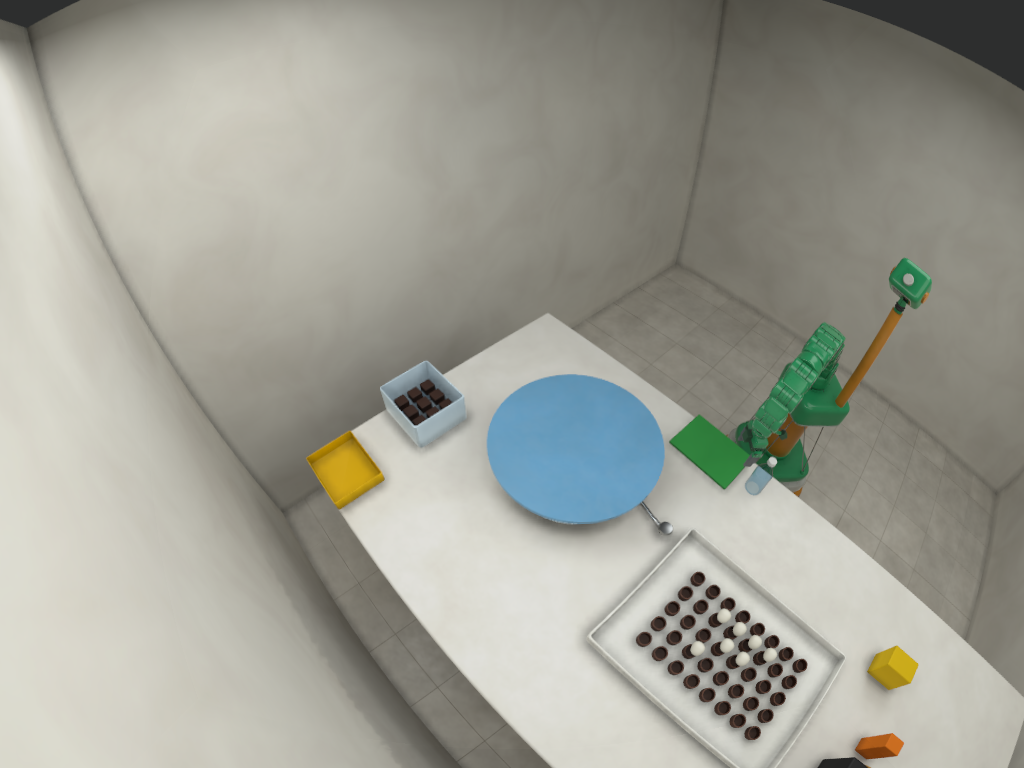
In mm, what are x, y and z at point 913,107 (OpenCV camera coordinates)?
(2445, -1684, 1710)

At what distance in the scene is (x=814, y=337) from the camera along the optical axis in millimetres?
1295

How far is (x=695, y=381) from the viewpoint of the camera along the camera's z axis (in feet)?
9.892

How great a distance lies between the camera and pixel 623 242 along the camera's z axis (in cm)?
318.2

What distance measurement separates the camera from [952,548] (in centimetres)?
198.5

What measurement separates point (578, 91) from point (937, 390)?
3.241m

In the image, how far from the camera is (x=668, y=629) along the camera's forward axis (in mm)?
1197

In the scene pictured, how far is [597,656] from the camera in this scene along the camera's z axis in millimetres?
1161

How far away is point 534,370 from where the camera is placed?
1917mm

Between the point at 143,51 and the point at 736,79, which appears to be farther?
the point at 736,79

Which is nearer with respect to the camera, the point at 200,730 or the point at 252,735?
the point at 200,730

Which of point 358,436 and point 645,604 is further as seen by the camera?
point 358,436

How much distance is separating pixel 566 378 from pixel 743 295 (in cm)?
269.1

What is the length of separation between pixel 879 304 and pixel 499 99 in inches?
114.56

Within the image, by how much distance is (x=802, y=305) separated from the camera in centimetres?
315.5

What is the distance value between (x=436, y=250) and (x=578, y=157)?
992 mm

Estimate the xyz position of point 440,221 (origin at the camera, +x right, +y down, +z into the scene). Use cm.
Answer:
(-32.6, -74.1, 201.8)

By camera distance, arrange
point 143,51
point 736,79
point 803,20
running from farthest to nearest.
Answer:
point 736,79 > point 803,20 > point 143,51

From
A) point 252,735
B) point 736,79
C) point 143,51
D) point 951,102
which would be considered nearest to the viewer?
point 252,735

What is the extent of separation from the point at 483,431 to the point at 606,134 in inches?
73.58

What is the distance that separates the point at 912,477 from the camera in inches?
94.02

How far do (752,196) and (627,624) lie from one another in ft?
10.445

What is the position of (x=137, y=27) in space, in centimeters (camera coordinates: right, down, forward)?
(-107.5, -102.3, 73.4)
